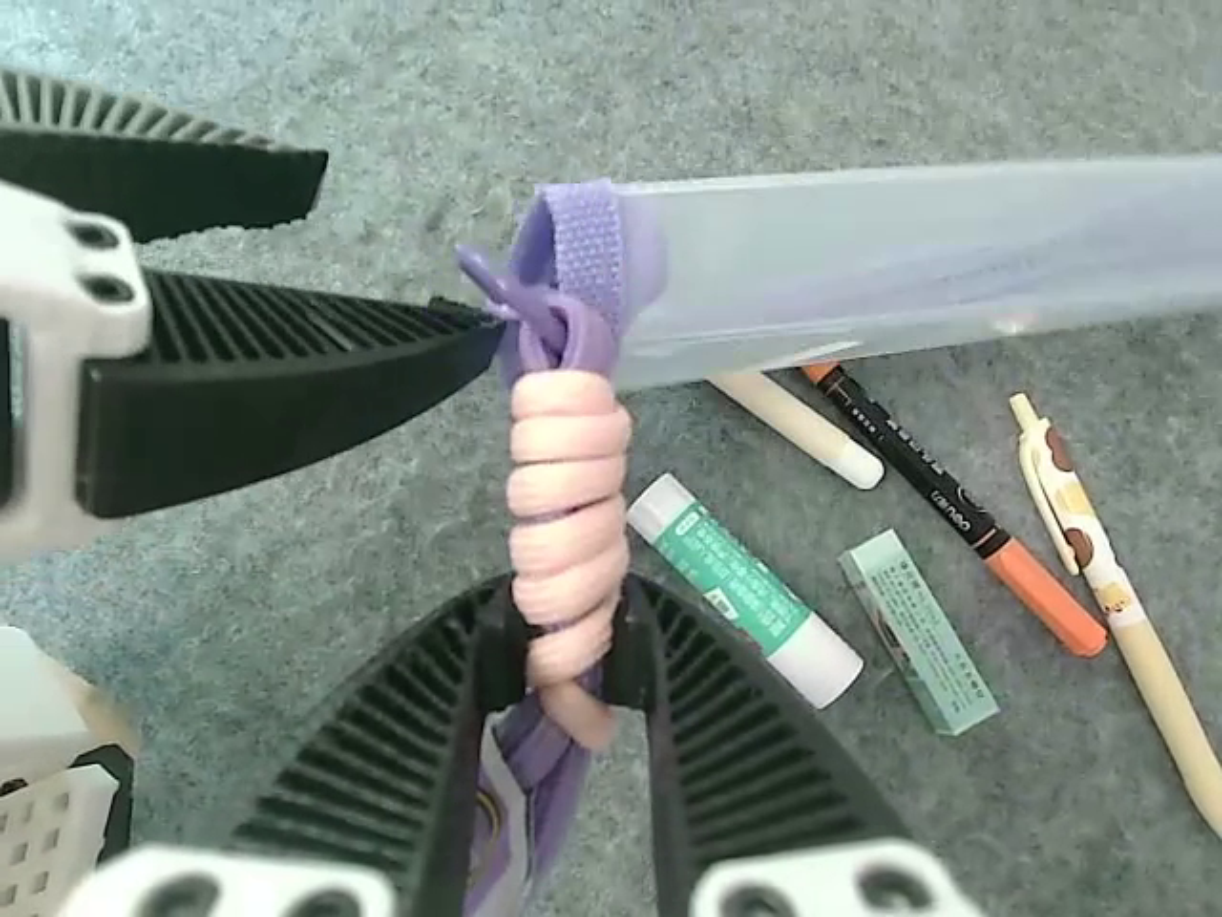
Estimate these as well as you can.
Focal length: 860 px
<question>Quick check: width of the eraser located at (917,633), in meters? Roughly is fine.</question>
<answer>0.02 meters</answer>
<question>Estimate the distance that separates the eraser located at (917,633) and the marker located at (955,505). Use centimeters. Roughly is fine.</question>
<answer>4 centimeters</answer>
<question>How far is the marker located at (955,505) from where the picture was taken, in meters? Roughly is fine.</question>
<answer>0.27 meters</answer>
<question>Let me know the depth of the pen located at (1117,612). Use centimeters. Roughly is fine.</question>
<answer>26 centimeters</answer>
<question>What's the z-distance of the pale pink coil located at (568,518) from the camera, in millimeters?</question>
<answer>124 millimeters</answer>
